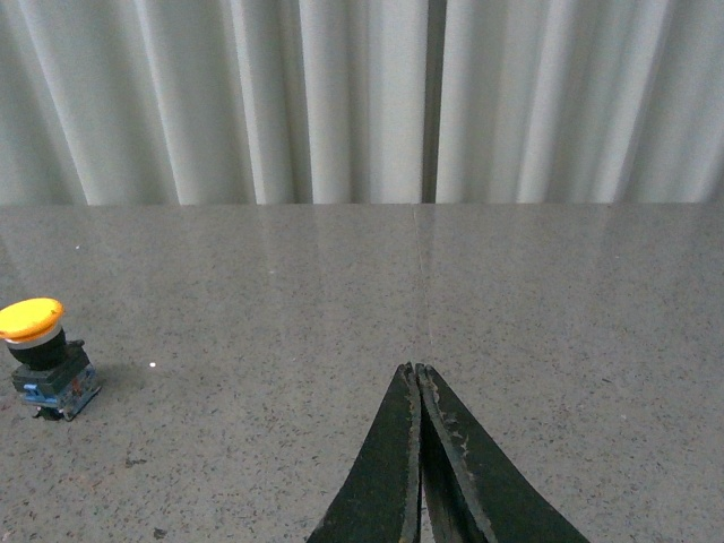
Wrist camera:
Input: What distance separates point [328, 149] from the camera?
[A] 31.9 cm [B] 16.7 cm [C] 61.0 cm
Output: [C]
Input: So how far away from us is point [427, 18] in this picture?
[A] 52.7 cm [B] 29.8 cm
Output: [A]
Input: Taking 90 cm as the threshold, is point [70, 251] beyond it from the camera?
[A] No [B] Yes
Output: [A]
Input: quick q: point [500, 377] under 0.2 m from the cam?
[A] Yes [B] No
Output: [B]
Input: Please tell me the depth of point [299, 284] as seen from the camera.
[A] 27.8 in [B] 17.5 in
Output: [B]
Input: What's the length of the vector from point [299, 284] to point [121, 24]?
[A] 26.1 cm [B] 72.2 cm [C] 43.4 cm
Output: [C]
